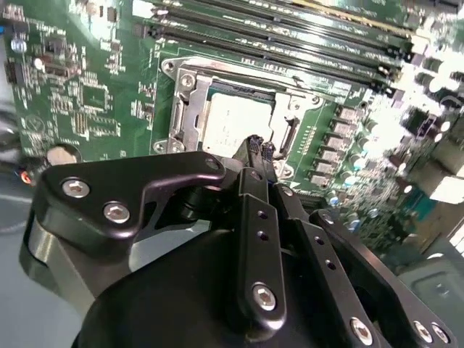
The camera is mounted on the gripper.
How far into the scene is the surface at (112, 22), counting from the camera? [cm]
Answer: The surface at (112, 22) sits about 16.1 cm away.
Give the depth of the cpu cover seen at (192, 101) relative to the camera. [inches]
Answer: 7.0 in, roughly.
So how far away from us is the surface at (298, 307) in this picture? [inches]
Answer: It's 3.0 in away.
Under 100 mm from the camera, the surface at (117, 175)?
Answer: Yes
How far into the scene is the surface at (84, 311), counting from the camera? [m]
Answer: It's 0.065 m away.
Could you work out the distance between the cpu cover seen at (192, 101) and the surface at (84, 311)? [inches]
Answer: It's about 5.3 in.
